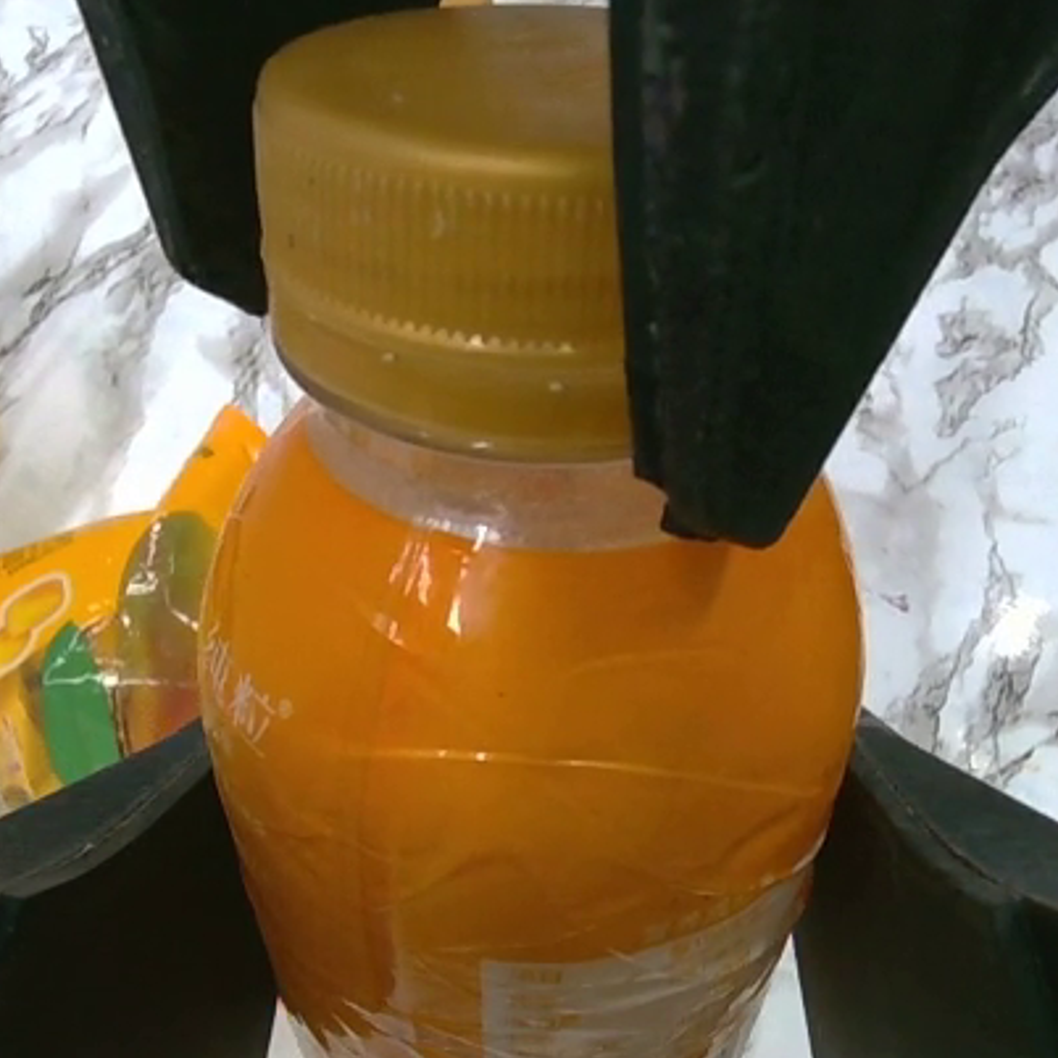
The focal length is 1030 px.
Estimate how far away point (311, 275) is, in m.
0.065
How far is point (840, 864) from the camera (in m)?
0.105
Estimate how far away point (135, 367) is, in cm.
43.8
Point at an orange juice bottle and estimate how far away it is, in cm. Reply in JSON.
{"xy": [530, 777], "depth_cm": 7.5}
